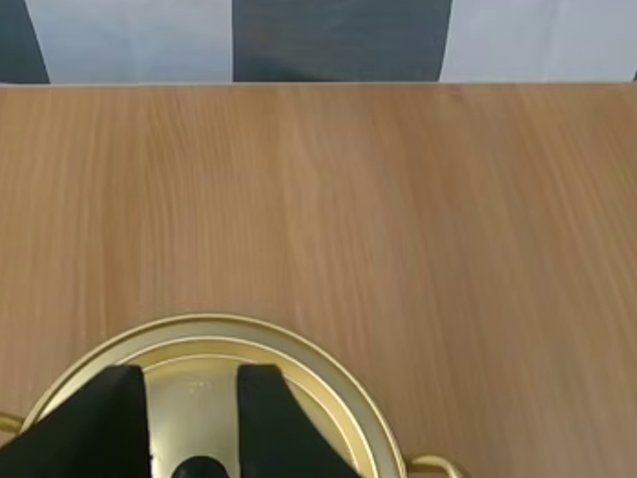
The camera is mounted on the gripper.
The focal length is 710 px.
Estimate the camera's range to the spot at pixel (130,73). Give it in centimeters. 55.4 centimeters
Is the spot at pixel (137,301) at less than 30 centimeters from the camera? No
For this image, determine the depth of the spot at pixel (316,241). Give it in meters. 0.456 meters
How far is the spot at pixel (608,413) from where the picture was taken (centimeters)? 41.5 centimeters
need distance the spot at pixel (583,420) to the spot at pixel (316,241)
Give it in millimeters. 185 millimeters
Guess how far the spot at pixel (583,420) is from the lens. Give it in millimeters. 411 millimeters
